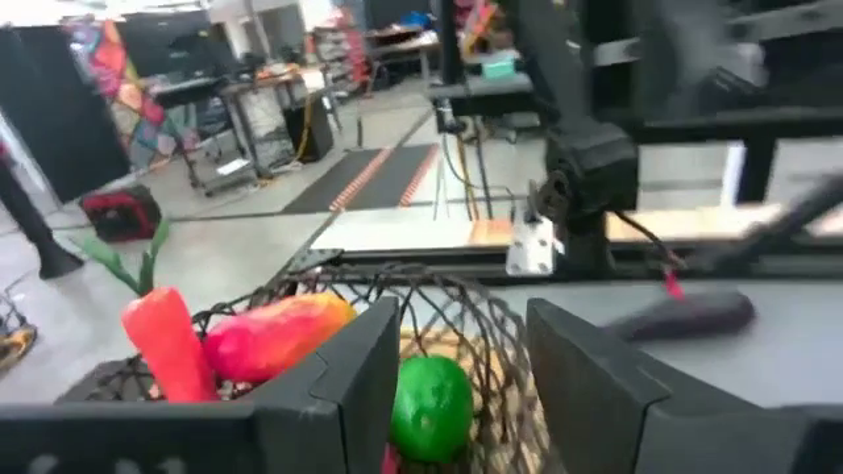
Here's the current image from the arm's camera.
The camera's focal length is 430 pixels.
Give the depth of the basket at 469,329 relative to the camera. Measure in centimetres. Digits only.
Answer: 34.5
If the end effector should aim straight at the basket at 469,329, what in-plane move is needed in centimetres? Digits only. Count right and up as positive.
Answer: (+2.5, -13.0)
